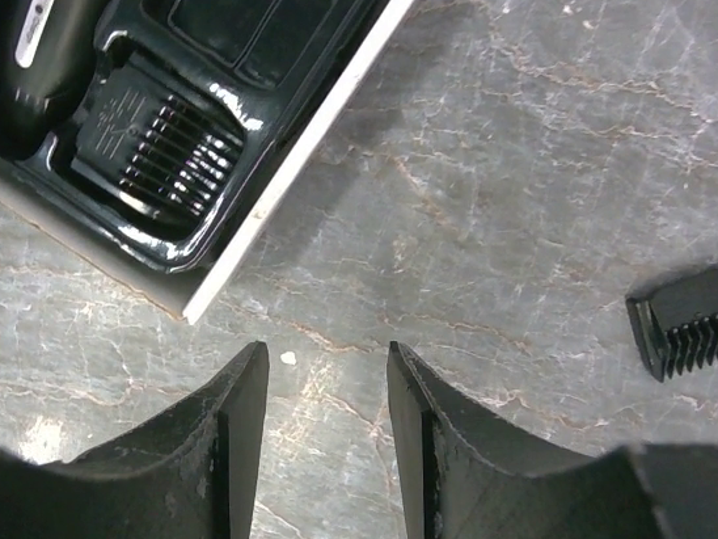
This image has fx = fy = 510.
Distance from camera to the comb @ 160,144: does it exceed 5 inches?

yes

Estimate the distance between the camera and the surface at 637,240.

9.4 inches

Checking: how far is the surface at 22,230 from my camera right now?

8.9 inches

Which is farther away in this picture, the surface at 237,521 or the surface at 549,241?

the surface at 549,241

